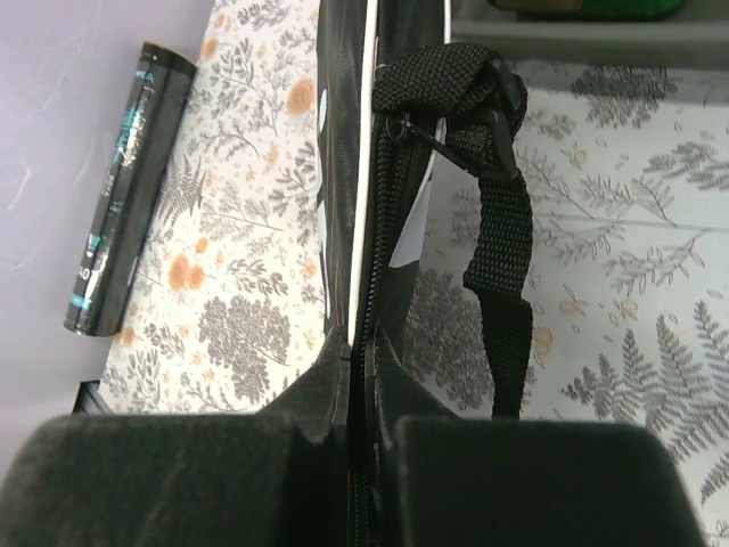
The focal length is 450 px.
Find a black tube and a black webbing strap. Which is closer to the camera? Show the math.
Black tube: pixel (163, 80), depth ≈ 56.6 cm
Black webbing strap: pixel (461, 84), depth ≈ 11.7 cm
Depths: 11.7 < 56.6
Closer: black webbing strap
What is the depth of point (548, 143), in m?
0.30
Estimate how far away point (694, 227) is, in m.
0.24
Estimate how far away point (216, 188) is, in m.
0.53
